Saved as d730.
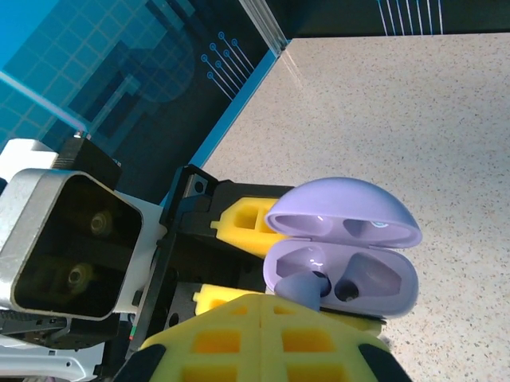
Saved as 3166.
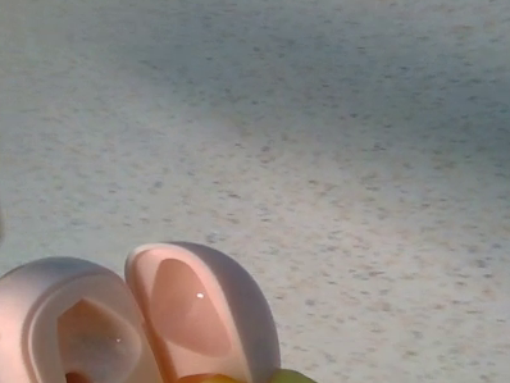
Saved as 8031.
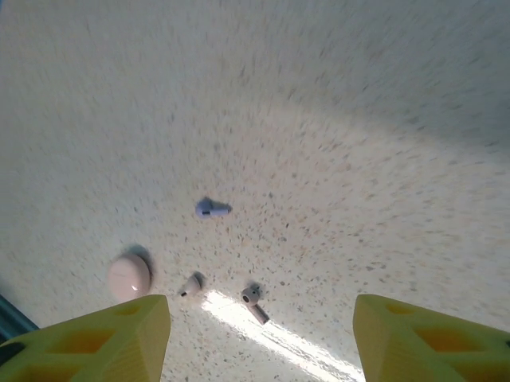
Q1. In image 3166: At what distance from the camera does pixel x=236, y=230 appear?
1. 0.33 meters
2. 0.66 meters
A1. 1

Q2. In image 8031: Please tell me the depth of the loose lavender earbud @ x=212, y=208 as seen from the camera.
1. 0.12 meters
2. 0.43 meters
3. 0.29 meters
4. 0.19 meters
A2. 3

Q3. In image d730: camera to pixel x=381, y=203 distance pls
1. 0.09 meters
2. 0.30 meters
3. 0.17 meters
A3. 1

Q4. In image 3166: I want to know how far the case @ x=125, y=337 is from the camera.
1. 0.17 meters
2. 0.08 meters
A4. 2

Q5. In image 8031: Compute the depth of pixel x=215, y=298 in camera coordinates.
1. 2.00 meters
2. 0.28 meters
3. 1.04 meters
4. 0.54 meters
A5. 2

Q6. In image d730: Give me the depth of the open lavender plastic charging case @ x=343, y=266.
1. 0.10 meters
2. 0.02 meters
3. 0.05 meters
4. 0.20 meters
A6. 1

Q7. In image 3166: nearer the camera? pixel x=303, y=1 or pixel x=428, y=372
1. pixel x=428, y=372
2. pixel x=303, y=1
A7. 1

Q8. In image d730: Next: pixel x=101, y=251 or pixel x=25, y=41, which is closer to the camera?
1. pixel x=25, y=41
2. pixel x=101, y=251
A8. 2

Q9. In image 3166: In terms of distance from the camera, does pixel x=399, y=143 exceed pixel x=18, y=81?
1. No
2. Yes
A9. 1

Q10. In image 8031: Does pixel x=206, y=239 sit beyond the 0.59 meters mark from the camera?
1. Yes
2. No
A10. 2

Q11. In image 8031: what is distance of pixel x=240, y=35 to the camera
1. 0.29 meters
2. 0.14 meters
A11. 1

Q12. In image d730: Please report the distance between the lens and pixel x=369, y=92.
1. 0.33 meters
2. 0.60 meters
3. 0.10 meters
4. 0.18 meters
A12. 2

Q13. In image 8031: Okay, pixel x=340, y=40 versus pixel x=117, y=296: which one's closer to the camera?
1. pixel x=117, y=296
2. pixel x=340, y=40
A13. 2

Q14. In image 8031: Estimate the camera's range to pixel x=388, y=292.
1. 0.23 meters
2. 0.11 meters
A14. 1

